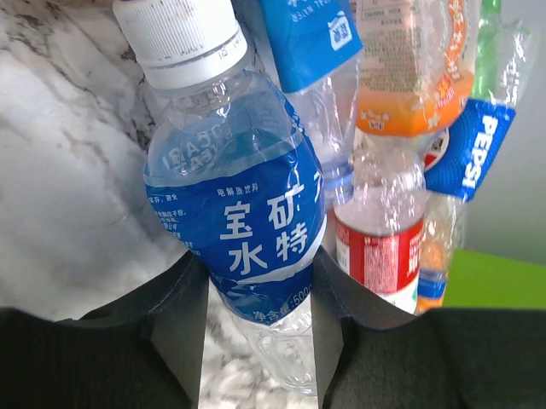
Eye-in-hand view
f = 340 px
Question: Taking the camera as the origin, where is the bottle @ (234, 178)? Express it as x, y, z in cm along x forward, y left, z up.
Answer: (9.6, 1.2, 0.9)

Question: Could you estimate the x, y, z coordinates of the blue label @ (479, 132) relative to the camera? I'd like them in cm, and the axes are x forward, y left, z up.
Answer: (25.1, -15.4, 5.8)

